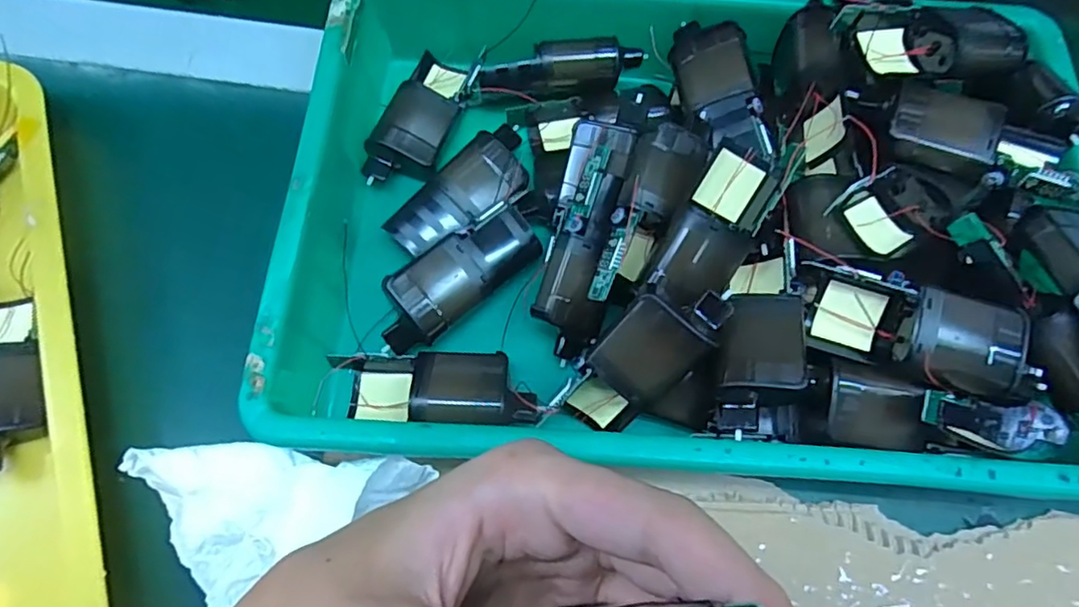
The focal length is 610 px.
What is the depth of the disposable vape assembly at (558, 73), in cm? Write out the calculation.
Edges: (474, 79), (644, 59)
Real size ≈ 9.4 cm
Size in pixels = √((644 − 474)² + (79 − 59)²) = 171 px
Distance = focal length × real size ÷ size in pixels = 610 × 9.4 ÷ 171 = 33.5 cm
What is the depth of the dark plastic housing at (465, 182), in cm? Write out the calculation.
Edges: (403, 249), (520, 137)
Real size ≈ 8.4 cm
Size in pixels = √((520 − 403)² + (249 − 137)²) = 162 px
Distance = focal length × real size ÷ size in pixels = 610 × 8.4 ÷ 162 = 31.6 cm
